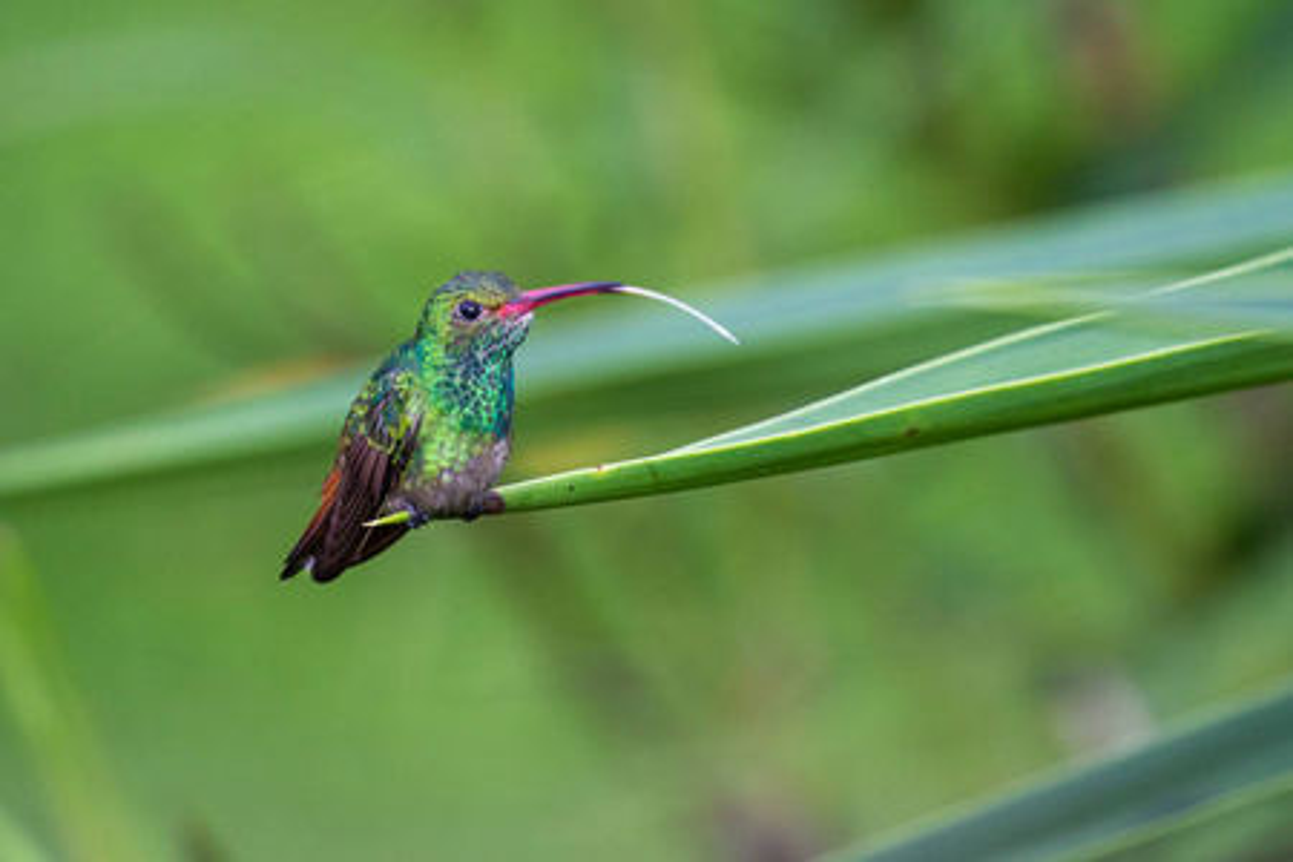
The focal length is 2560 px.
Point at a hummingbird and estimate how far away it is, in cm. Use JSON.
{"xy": [432, 420], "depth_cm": 47.2}
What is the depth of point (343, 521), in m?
0.448
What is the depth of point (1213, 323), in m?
0.409
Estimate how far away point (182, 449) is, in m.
0.625
